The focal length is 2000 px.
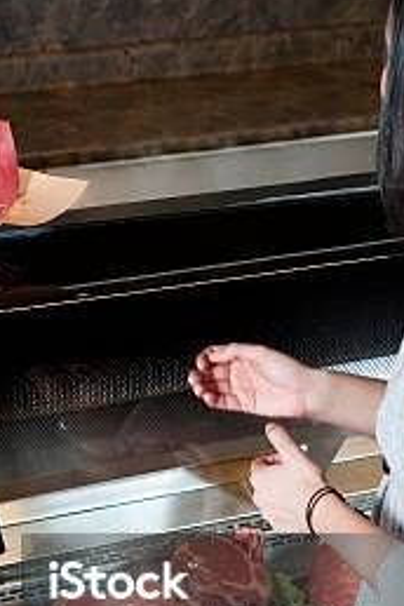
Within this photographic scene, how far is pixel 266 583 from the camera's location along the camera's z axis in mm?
2606

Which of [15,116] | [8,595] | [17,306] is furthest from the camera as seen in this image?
[15,116]

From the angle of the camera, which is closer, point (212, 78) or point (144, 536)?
point (144, 536)

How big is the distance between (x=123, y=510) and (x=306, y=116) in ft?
9.23

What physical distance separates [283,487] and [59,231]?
49 centimetres

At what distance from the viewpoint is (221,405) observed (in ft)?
7.64

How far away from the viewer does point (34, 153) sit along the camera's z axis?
464 centimetres

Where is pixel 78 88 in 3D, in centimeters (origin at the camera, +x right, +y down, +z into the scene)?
(-33, -58, 540)

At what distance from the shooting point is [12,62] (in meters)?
5.31

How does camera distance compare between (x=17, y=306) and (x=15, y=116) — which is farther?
(x=15, y=116)

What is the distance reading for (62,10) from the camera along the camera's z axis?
5.37 meters

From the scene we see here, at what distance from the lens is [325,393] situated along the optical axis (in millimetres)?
2231

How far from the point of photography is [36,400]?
221cm

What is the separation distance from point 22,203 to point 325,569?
2.03 ft

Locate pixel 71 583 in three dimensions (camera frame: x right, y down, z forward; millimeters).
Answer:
(-166, 357, 2523)

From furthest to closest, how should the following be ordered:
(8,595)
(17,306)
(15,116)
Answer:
(15,116), (8,595), (17,306)

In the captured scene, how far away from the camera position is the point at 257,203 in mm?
2466

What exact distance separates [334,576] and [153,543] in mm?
248

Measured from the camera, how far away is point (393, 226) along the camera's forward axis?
1936 mm

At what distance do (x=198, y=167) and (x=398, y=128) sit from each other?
3.16 meters

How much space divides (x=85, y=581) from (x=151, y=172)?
1761mm

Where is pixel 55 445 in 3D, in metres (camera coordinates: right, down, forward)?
(-0.17, 0.16, 2.30)

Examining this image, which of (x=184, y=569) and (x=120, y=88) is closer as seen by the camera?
(x=184, y=569)
